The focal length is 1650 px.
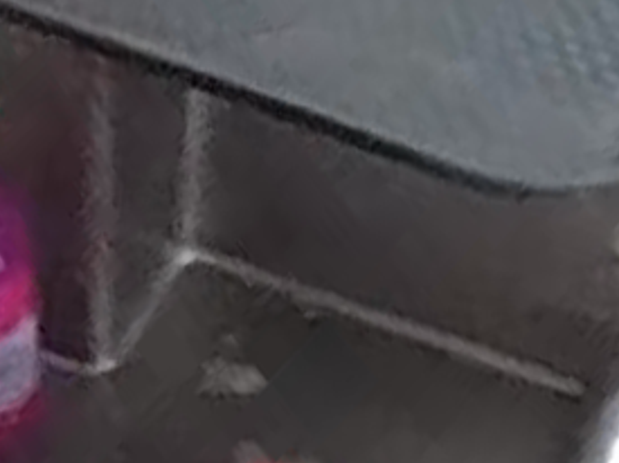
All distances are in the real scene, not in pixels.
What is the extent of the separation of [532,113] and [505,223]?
0.536 feet

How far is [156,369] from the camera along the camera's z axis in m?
0.94

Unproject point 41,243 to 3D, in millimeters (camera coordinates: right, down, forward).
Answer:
(-140, 7, 856)

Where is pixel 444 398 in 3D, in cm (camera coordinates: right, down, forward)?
(7.7, 9.6, 95.4)

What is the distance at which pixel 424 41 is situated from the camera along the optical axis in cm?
75.2

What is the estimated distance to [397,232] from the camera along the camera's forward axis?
3.006 ft

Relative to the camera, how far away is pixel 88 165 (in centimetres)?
85.1

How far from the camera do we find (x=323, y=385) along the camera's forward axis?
958mm

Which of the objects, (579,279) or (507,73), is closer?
(507,73)

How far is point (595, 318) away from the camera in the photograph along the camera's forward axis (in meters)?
0.90

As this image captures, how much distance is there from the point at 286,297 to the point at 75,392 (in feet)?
0.44

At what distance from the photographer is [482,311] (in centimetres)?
92.3

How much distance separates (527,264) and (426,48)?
0.18 metres

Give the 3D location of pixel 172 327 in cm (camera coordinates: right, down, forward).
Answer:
(-7.9, 5.5, 94.2)

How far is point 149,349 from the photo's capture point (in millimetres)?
939

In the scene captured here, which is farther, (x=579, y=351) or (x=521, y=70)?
(x=579, y=351)

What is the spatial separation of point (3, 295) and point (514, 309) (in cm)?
28.0

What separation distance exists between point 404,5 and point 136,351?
0.28m

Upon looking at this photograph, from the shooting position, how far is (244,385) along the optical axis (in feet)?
3.02

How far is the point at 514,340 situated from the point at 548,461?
7.8 centimetres

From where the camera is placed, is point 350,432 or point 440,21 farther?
point 350,432
